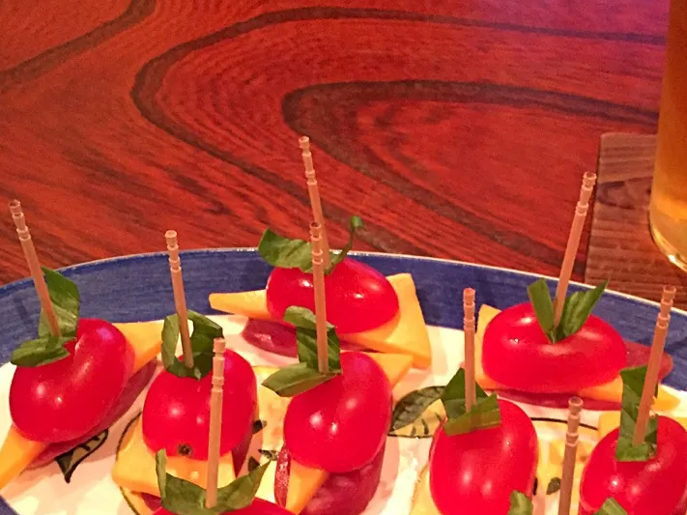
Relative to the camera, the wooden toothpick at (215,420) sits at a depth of 10.6 inches.
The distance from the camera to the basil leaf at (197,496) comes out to 11.0 inches.
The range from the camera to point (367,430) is 12.0 inches.
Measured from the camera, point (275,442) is 12.5 inches away.
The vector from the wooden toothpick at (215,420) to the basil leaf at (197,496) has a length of 0.7 inches.
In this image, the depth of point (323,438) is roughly 11.8 inches.
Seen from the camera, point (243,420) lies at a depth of 12.2 inches.
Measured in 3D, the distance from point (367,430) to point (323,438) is 0.4 inches.
